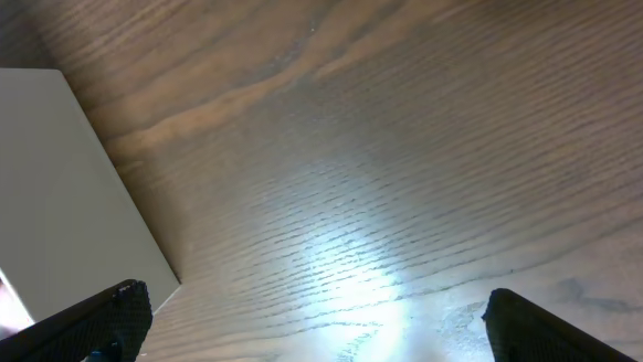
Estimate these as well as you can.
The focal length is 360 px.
Operator: Pixel column 428, row 345 is further than pixel column 523, row 7 by how much? Tell me briefly.
Robot: 0.065 m, approximately.
Operator: Pixel column 135, row 234 is further than pixel column 386, row 82 by how much? Tell me briefly.
Robot: 0.040 m, approximately.
Operator: Pixel column 372, row 316 is further than pixel column 301, row 31 by how much? Tell me briefly.
Robot: 0.045 m, approximately.
Operator: Can you measure pixel column 523, row 7 to pixel column 388, row 180? Tell me briefly.
Robot: Roughly 0.122 m in a straight line.
Operator: What's the camera's distance to pixel column 388, row 180? Tell me briefly.
Robot: Estimated at 0.234 m.
